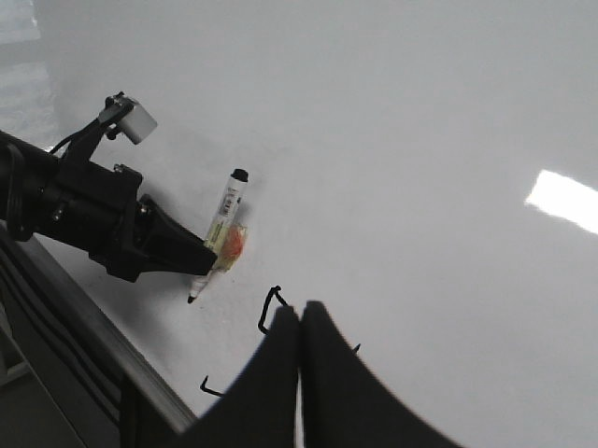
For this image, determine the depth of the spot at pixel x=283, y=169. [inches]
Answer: Close to 17.0 inches.
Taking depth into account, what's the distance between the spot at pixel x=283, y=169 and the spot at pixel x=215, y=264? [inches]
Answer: Close to 4.3 inches.
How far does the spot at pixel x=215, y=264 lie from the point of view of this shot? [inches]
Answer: 16.4 inches.
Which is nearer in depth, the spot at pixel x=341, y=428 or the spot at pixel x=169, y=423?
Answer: The spot at pixel x=341, y=428 is closer to the camera.
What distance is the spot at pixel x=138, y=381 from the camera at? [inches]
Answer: About 15.9 inches.
